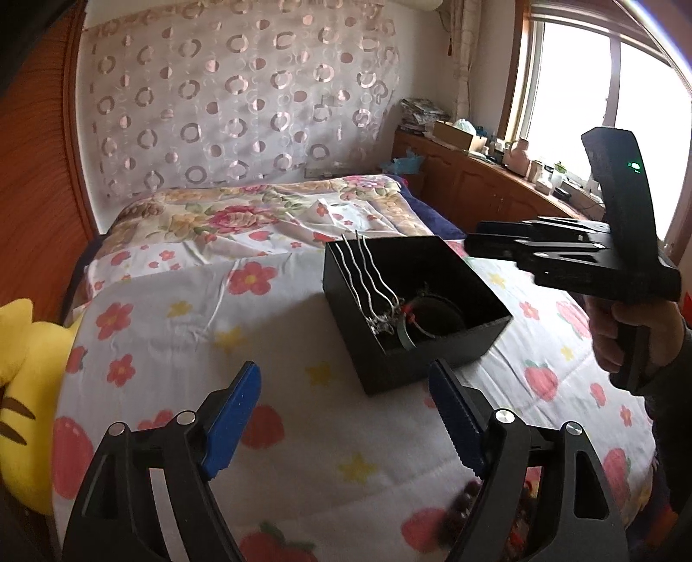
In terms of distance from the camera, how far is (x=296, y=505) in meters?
0.125

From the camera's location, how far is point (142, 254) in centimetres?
65.4

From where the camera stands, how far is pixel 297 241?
0.825m

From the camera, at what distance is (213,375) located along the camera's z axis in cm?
18.7

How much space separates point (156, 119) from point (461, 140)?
203.9 cm

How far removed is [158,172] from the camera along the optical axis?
1.388 metres

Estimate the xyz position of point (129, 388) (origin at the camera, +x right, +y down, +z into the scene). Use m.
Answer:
(-0.183, 0.080, 0.159)

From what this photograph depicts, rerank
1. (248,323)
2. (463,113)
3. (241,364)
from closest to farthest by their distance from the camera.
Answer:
(241,364) → (248,323) → (463,113)

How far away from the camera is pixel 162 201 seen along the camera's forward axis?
907 millimetres

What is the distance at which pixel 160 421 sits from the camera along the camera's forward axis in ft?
0.484

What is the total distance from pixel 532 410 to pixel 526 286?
211mm

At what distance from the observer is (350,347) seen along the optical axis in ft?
0.695

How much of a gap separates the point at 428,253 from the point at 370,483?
22.9 centimetres

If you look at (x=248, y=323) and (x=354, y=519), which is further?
(x=248, y=323)

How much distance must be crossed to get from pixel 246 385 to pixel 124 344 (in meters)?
0.197

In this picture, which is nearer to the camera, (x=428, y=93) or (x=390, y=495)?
(x=390, y=495)

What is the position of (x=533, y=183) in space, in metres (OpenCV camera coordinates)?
(1.131, -0.667, 1.200)

